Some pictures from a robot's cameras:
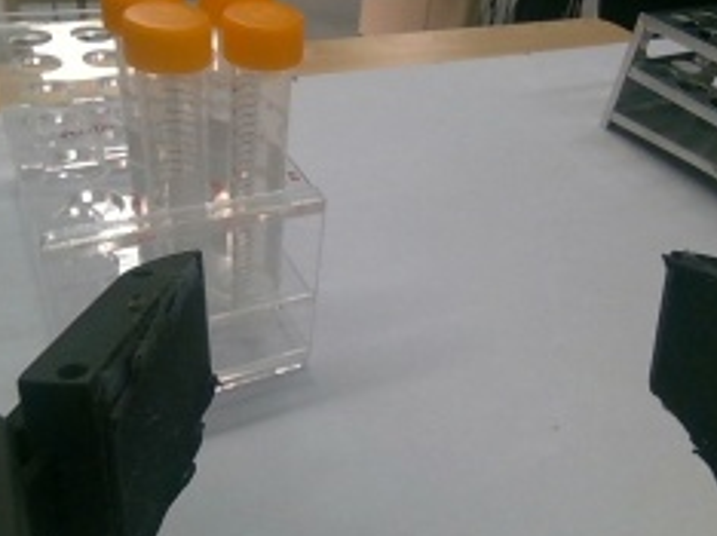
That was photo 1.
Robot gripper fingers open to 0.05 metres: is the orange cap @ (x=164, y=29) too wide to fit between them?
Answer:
No.
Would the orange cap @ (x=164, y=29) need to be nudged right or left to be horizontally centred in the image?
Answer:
Right.
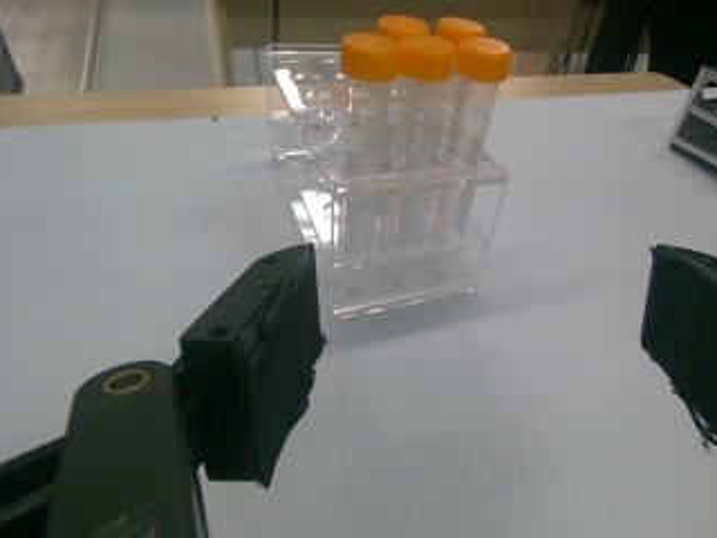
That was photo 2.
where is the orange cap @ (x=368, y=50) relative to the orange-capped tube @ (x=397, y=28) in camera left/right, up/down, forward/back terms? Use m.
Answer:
Left: 0.009 metres, down: 0.018 metres, back: 0.021 metres.
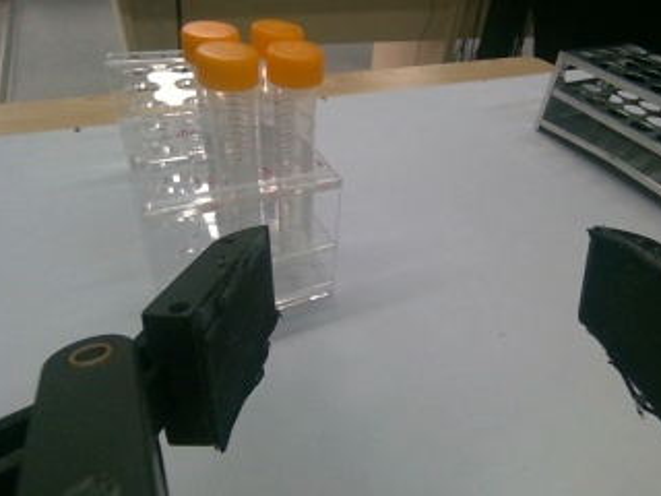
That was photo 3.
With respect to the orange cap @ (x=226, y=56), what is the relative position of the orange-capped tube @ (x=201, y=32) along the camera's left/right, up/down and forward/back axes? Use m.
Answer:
Left: 0.014 metres, up: 0.015 metres, forward: 0.014 metres.
